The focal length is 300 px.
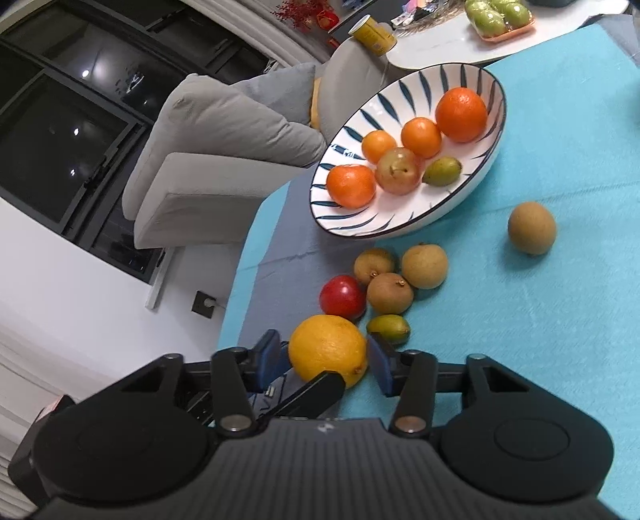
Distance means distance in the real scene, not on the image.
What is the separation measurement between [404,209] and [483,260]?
7.3 cm

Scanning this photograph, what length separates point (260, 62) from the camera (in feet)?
6.019

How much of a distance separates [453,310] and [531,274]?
4.8 cm

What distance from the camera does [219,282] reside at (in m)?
1.140

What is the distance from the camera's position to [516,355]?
0.372 feet

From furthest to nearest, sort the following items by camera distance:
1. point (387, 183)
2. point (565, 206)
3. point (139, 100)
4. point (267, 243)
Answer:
point (139, 100)
point (267, 243)
point (387, 183)
point (565, 206)

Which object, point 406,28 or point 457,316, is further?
point 406,28

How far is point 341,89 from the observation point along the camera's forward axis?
2.036 feet

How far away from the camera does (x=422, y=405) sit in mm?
63

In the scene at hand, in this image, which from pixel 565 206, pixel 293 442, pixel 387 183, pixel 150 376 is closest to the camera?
pixel 293 442

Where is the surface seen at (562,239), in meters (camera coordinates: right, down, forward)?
(0.123, -0.013, 0.115)

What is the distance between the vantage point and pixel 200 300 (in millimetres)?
1072

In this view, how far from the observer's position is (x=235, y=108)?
46.6 centimetres

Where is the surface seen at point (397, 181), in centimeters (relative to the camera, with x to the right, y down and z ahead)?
(5.0, -5.7, 19.2)

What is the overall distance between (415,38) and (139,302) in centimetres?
119.5

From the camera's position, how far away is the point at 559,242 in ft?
0.383

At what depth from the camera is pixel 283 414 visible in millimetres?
129

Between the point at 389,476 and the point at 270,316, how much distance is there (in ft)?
0.830

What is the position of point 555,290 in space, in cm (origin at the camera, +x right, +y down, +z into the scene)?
(11.2, 1.2, 11.0)

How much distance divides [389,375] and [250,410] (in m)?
0.050

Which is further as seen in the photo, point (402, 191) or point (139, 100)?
point (139, 100)

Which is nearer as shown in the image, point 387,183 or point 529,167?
point 529,167

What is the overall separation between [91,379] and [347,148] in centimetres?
98.8
